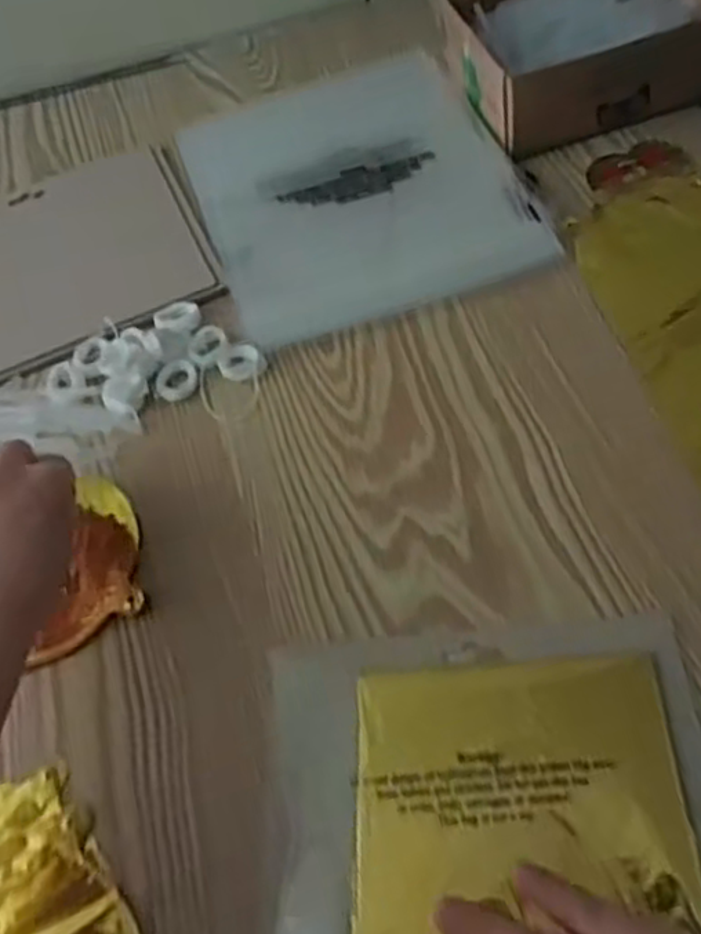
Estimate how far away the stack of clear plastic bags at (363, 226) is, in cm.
62.1
